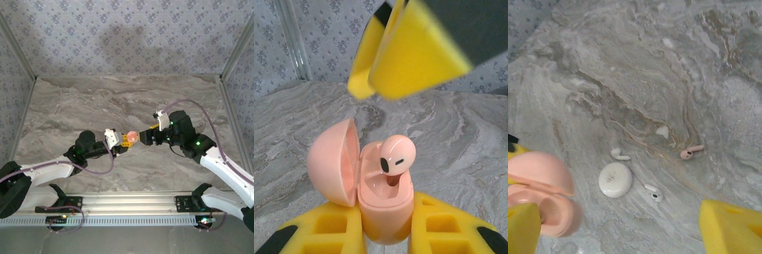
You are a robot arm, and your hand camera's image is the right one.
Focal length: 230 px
In reality, the white round closed case at pixel column 615, row 180 is 5 centimeters wide.
The distance from the camera to the white round closed case at pixel column 615, row 180 is 31 centimeters.
